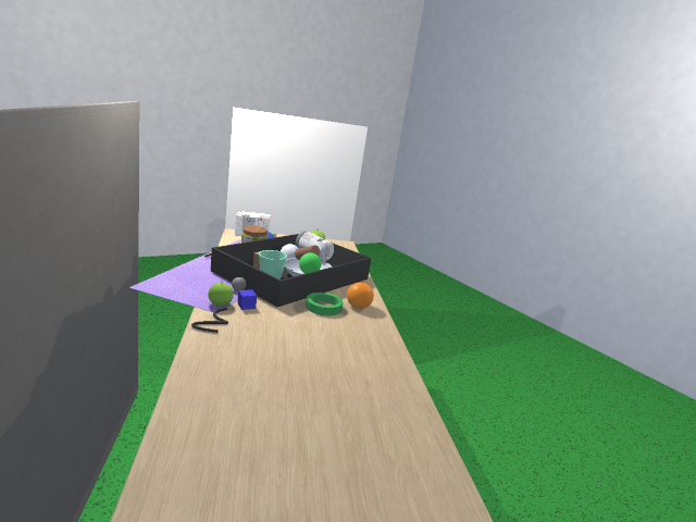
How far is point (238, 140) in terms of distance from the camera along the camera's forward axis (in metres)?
1.900

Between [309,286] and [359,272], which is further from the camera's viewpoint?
[359,272]

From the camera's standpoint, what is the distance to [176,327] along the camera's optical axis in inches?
104.79

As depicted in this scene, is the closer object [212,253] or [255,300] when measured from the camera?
[255,300]

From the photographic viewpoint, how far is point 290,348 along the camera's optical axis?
1067 millimetres

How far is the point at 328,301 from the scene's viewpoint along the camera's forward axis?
1334 millimetres

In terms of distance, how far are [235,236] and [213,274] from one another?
410 millimetres

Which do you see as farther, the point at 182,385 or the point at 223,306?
the point at 223,306

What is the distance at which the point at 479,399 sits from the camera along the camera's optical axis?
2.422 metres

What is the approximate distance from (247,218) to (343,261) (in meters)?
0.436

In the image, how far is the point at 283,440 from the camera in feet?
2.560

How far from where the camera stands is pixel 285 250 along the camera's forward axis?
1.547 m

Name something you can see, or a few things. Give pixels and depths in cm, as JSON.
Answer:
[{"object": "block", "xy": [247, 299], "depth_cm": 121.1}, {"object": "box", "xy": [250, 220], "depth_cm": 179.0}, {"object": "cup", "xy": [272, 264], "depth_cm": 138.2}]

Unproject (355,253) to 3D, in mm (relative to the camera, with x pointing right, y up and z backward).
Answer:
(23, 23, -1571)

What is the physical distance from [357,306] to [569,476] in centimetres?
136.2

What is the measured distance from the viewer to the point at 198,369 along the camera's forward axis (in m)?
0.938

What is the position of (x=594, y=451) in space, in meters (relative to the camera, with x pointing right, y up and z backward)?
(1.123, -0.870, -2.155)

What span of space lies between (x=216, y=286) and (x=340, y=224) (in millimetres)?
960
